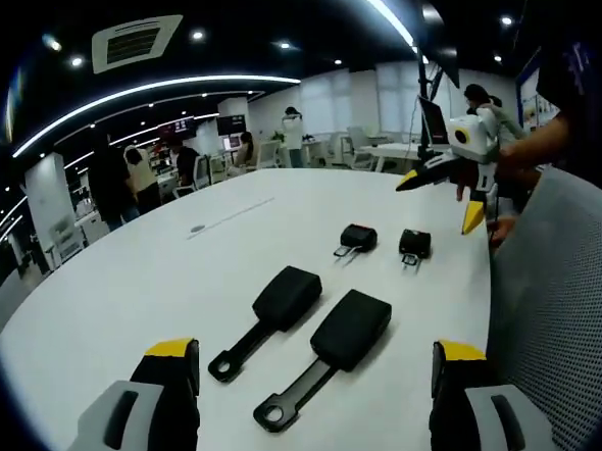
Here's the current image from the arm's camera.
Tell me how far into the scene the surface at (330,218) sits, measured from the camera. (Unit: metres)
0.447 meters
Find the distance between the surface at (202,399) and the camera. (Unit: metres)
0.138 meters
From this vantage point, how far off is the surface at (166,87)? (Unit: metres)
3.179 meters
Give the depth of the surface at (149,330) relative to the camera. (Unit: metres)
0.215 meters
the depth at the surface at (240,310)? (Unit: metres)
0.246 meters
Which is closest to the camera between the surface at (193,336) and the surface at (283,57)?
the surface at (193,336)
